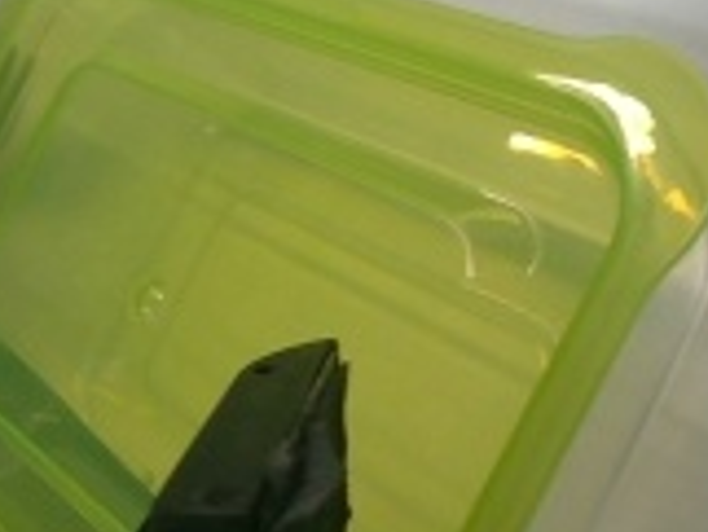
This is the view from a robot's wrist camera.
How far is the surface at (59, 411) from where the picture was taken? approximately 23.0 centimetres
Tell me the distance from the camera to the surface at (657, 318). approximately 15.4 centimetres
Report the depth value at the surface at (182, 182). approximately 22.7 centimetres
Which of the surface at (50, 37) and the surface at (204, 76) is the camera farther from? the surface at (204, 76)
